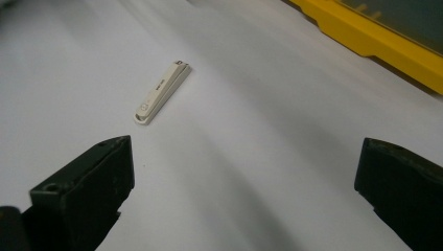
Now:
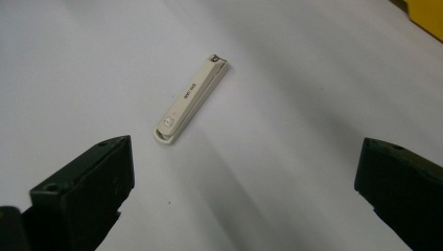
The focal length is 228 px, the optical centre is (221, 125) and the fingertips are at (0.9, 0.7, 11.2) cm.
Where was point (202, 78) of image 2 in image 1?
[169, 75]
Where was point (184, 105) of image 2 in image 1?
[156, 94]
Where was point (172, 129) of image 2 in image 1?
[147, 112]
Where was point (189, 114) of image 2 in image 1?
[160, 101]
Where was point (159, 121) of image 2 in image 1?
[137, 108]
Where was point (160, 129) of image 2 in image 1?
[138, 112]
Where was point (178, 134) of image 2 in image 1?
[152, 116]
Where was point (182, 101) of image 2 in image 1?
[154, 92]
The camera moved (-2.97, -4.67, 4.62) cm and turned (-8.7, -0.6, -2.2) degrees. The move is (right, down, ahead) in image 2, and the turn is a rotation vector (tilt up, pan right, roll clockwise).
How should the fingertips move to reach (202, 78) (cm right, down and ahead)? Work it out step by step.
Match in image 1: (169, 75)
Lens distortion: small
Without the rotation = (169, 75) rotated by (8.7, 0.6, 2.2) degrees = (172, 35)
Shift in y = 35 - 78 = -43 px
Pixels from centre = 35 - 125 = -90 px
Depth = (focal length * move down - pixels from centre * move ahead) / shift = (228 * (-4.67) - (-90) * 4.62) / (-43) = (-1064.76 - (-415.8)) / (-43) = -648.96 / (-43) = 15.1 cm
Right of the camera = (x - centre x) * depth / focal length = (202 - 221) * 15.1 / 228 = -1.3 cm
Down from the camera = (y - centre y) * depth / focal length = (78 - 125) * 15.1 / 228 = -3.1 cm
From the fingertips = (right, down, depth) - fingertips = (-1.3, -3.1, 15.1) - (0.9, 0.7, 11.2) = (-2.2, -3.8, 3.9) cm
Would closing now pinch that exact spot? no
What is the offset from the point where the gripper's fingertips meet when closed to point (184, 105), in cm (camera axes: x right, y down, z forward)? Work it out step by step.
Match in image 1: (156, 94)
Lens distortion: small
Without the rotation = (156, 94) rotated by (8.7, 0.6, 2.2) degrees = (158, 55)
Shift in y = 55 - 105 = -50 px
Pixels from centre = 55 - 125 = -70 px
Depth = (focal length * move down - pixels from centre * move ahead) / shift = (228 * (-4.67) - (-70) * 4.62) / (-50) = (-1064.76 - (-323.4)) / (-50) = -741.36 / (-50) = 14.8 cm
Right of the camera = (x - centre x) * depth / focal length = (184 - 221) * 14.8 / 228 = -2.4 cm
Down from the camera = (y - centre y) * depth / focal length = (105 - 125) * 14.8 / 228 = -1.3 cm
From the fingertips = (right, down, depth) - fingertips = (-2.4, -1.3, 14.8) - (0.9, 0.7, 11.2) = (-3.3, -2.0, 3.6) cm
Would closing now pinch that exact spot? no
